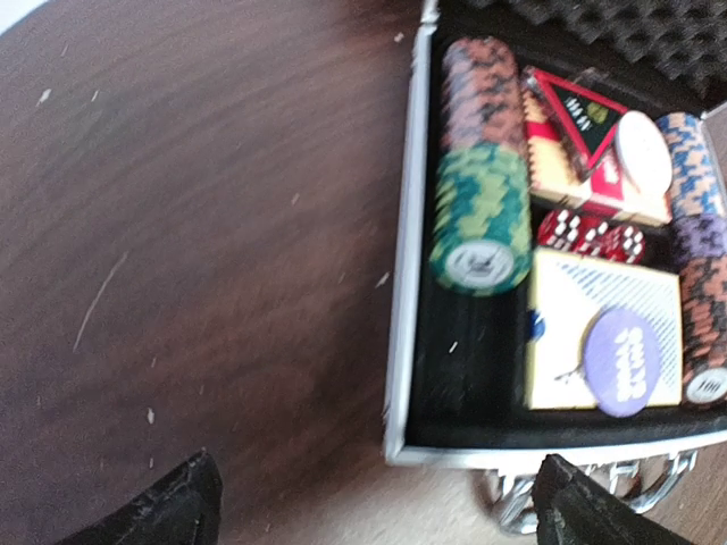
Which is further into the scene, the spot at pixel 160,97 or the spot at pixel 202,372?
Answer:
the spot at pixel 160,97
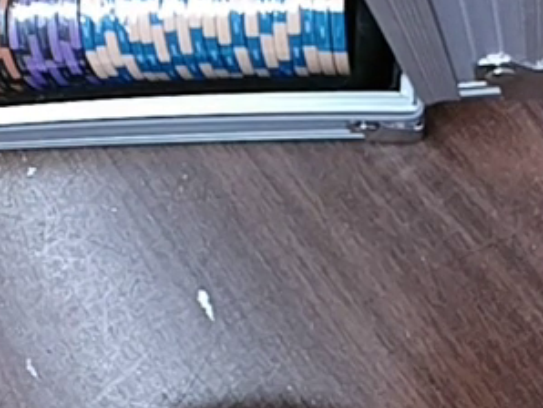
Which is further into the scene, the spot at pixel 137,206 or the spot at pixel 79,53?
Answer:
the spot at pixel 137,206
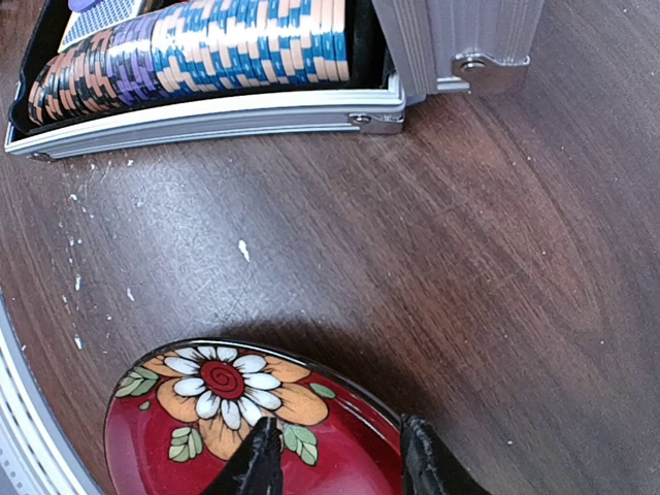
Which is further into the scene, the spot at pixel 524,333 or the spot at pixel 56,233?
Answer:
the spot at pixel 56,233
